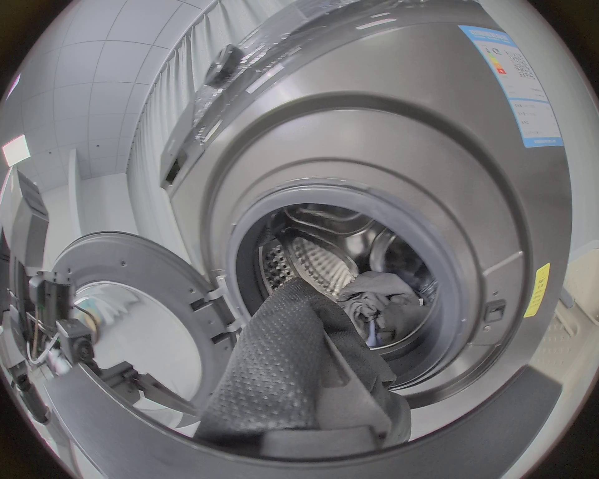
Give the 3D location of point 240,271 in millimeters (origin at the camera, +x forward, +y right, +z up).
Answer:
(252, -97, -52)

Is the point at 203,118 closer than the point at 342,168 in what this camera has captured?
No

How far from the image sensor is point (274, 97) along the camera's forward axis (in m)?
0.123

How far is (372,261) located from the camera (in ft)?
1.322

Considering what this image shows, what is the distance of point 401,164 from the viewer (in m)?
0.104

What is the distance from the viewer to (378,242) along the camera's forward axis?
387mm

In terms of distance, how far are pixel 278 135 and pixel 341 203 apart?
0.092 metres

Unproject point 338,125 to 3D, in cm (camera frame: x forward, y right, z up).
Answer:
(11.4, 3.3, 9.4)

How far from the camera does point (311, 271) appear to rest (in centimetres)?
54.5

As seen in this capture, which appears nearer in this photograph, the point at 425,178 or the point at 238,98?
the point at 425,178

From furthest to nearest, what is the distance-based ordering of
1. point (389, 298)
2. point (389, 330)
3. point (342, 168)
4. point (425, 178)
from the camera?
point (389, 298) → point (389, 330) → point (342, 168) → point (425, 178)

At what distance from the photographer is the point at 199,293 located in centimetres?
25.0

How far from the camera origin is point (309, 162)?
141 mm

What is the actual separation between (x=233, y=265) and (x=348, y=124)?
0.773 feet

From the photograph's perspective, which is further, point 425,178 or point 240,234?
point 240,234

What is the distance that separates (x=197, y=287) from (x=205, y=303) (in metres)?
0.032

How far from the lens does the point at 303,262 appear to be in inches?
21.85

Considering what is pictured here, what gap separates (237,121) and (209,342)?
356 mm

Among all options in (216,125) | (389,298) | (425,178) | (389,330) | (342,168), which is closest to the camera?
(425,178)

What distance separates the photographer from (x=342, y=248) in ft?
1.459

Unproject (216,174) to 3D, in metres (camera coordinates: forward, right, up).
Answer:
(0.199, -0.113, 0.089)

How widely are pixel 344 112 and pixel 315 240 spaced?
0.405 metres

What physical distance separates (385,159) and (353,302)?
0.287 metres
